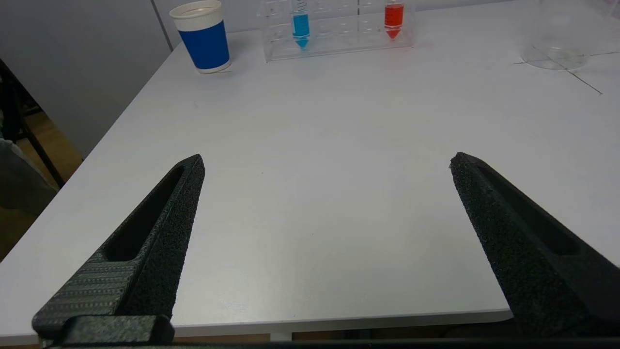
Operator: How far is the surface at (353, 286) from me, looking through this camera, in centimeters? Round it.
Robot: approx. 22 centimeters
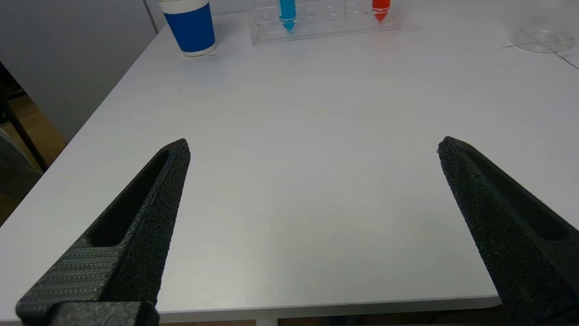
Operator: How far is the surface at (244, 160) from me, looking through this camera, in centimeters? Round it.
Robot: approx. 31 centimeters
